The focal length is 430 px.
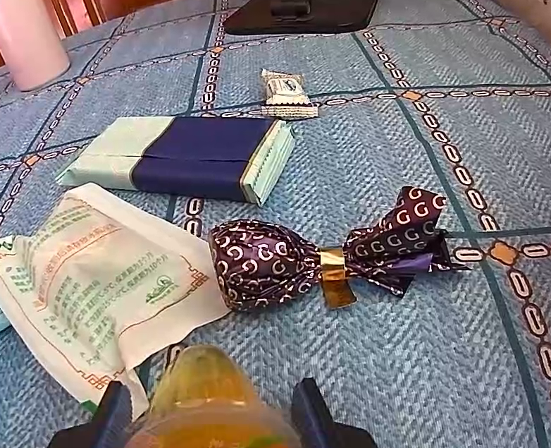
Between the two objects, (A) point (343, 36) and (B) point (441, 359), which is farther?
(A) point (343, 36)

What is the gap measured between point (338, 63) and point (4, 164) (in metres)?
0.25

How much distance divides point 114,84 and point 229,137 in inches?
7.19

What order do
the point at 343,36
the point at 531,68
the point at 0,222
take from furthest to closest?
the point at 343,36
the point at 531,68
the point at 0,222

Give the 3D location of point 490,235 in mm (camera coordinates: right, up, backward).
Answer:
(87, -2, -161)

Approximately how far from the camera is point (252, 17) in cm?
38.7

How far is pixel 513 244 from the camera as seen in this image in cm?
15.7

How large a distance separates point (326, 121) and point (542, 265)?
133 mm

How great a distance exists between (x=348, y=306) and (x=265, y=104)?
15.4 centimetres

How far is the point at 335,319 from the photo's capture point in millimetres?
143

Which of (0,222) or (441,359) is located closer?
(441,359)

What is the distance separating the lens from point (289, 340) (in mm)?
140

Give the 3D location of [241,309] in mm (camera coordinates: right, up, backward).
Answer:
(-12, -30, -151)

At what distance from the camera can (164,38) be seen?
1.314 ft

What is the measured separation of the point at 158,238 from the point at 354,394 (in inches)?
3.93

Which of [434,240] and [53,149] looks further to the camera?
[53,149]

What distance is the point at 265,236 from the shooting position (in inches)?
5.63

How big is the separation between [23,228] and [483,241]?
0.23 m

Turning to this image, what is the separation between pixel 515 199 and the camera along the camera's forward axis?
173 millimetres

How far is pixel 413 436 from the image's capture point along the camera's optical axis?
4.32 inches

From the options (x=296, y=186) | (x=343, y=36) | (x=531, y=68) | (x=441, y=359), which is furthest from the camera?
(x=343, y=36)

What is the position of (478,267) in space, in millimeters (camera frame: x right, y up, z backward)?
(76, -14, -149)

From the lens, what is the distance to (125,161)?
210 mm
